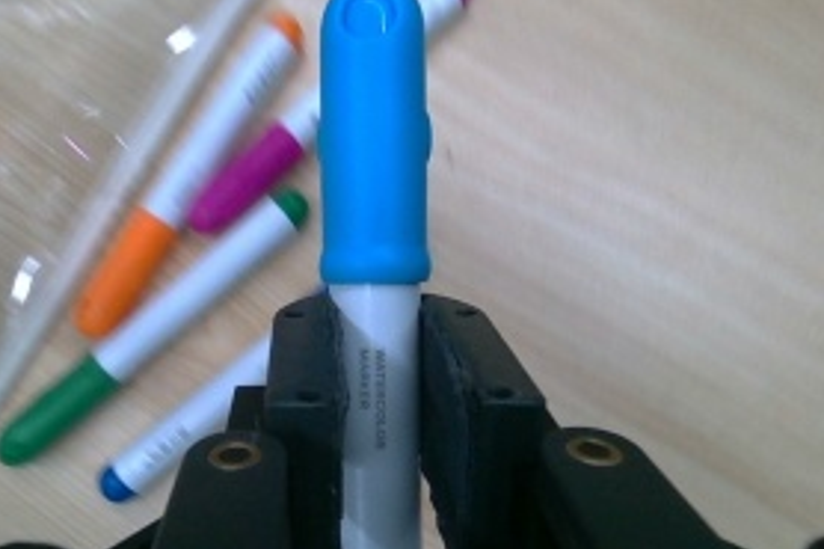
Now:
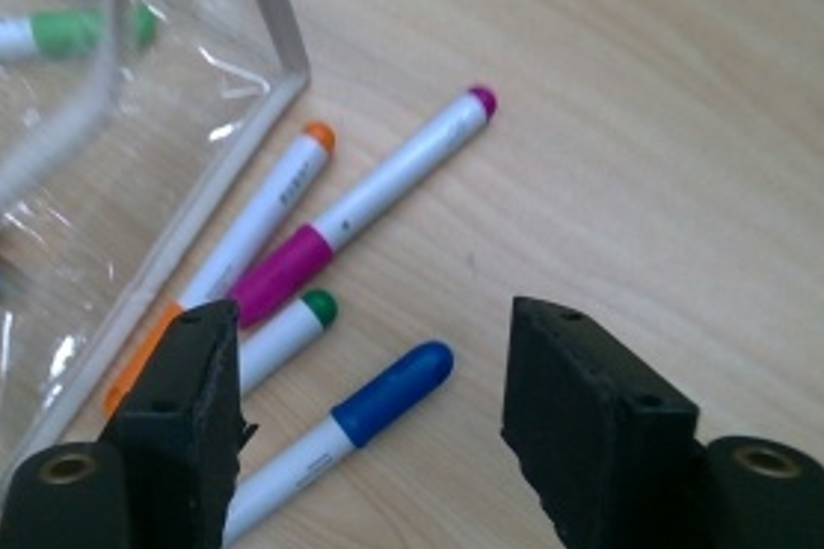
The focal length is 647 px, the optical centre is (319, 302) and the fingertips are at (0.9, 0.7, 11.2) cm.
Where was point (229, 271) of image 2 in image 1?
[196, 174]
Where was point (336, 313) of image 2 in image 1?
[307, 213]
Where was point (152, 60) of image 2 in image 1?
out of view
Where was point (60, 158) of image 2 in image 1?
[17, 69]
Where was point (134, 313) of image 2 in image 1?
[98, 220]
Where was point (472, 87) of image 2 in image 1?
out of view
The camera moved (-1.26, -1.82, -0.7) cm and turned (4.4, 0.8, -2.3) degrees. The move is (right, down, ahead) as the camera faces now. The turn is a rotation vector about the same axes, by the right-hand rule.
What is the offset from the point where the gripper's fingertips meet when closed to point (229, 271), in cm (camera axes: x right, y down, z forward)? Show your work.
In image 1: (196, 174)
Lens distortion: small
Without the rotation = (196, 174) rotated by (-4.4, -0.8, 2.3) degrees = (192, 220)
Parallax in y = 220 - 271 = -51 px
Pixels from centre = 220 - 302 = -82 px
Depth = (focal length * move down - pixels from centre * move ahead) / parallax = (647 * (-1.82) - (-82) * (-0.7)) / (-51) = (-1177.54 - 57.4) / (-51) = -1234.94 / (-51) = 24.2 cm
Right of the camera = (x - centre x) * depth / focal length = (229 - 319) * 24.2 / 647 = -3.4 cm
Down from the camera = (y - centre y) * depth / focal length = (271 - 302) * 24.2 / 647 = -1.2 cm
From the fingertips = (right, down, depth) - fingertips = (-3.4, -1.2, 24.2) - (0.9, 0.7, 11.2) = (-4.3, -1.9, 13.0) cm
Is that point where the fingertips would close? no
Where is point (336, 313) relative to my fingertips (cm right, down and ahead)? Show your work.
In image 1: (307, 213)
Lens distortion: small
Without the rotation = (307, 213) rotated by (-4.4, -0.8, 2.3) degrees = (301, 263)
Parallax in y = 263 - 313 = -50 px
Pixels from centre = 263 - 302 = -39 px
Depth = (focal length * move down - pixels from centre * move ahead) / parallax = (647 * (-1.82) - (-39) * (-0.7)) / (-50) = (-1177.54 - 27.3) / (-50) = -1204.84 / (-50) = 24.1 cm
Right of the camera = (x - centre x) * depth / focal length = (336 - 319) * 24.1 / 647 = 0.6 cm
Down from the camera = (y - centre y) * depth / focal length = (313 - 302) * 24.1 / 647 = 0.4 cm
From the fingertips = (right, down, depth) - fingertips = (0.6, 0.4, 24.1) - (0.9, 0.7, 11.2) = (-0.3, -0.3, 12.9) cm
Is that point where the fingertips would close? no
